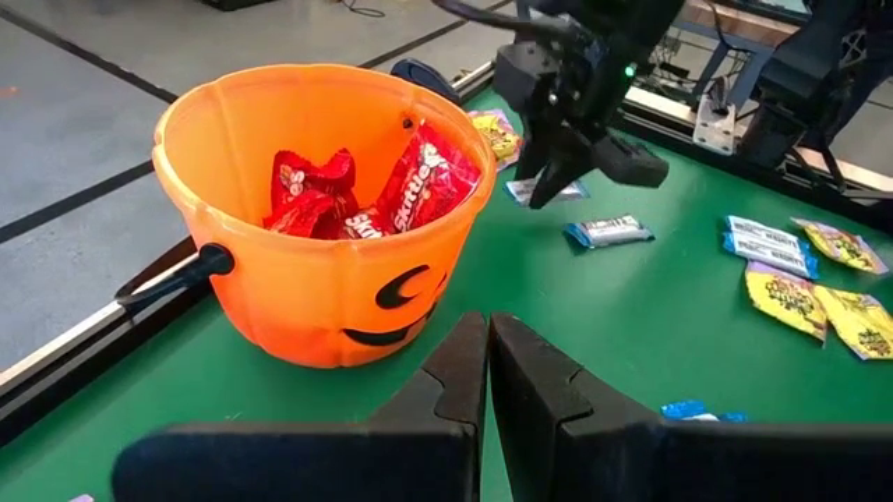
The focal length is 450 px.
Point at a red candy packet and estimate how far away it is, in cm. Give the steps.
Location: (436, 176)
Endpoints: (390, 225), (454, 147)
Apparent size = √((454 - 390)² + (225 - 147)²) = 101 px
Actual size ≈ 7.0 cm
Distance = focal length × actual size / apparent size = 450 × 7.0 / 101 = 31.2 cm
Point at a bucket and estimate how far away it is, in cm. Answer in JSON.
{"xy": [329, 300], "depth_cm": 21.4}
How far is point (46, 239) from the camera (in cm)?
139.1
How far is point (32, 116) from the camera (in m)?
1.833
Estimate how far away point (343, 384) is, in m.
0.287
